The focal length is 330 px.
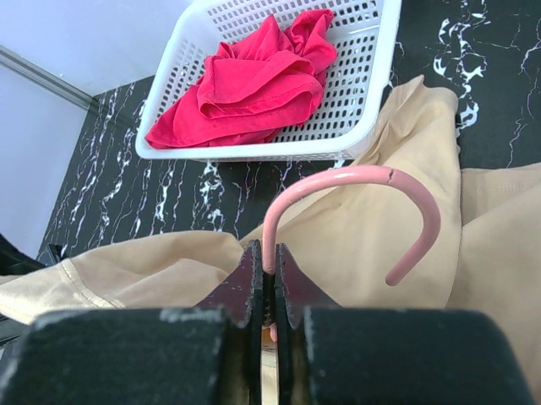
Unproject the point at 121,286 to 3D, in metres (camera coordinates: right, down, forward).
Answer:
(-0.109, 0.057, 0.234)

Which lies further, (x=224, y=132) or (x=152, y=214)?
(x=152, y=214)

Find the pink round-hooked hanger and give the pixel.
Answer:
(355, 175)

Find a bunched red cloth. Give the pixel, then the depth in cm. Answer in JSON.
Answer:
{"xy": [245, 84], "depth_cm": 41.4}

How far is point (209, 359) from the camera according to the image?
0.106 ft

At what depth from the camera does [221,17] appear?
50.8 cm

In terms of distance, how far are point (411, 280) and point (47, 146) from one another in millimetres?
860

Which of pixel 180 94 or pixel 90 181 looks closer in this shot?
pixel 180 94

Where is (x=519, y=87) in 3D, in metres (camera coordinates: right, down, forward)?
(0.244, -0.118, 0.325)

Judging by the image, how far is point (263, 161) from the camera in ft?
1.55

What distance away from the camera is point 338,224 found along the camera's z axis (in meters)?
0.35

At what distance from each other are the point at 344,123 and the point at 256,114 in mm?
110

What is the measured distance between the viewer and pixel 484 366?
0.03 meters

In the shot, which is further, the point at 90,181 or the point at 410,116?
the point at 90,181

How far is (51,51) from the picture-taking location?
69.5cm

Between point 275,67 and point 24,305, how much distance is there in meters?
0.34

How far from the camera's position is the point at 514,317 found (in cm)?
25.1

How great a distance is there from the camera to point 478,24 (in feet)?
1.21

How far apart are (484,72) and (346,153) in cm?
17.1
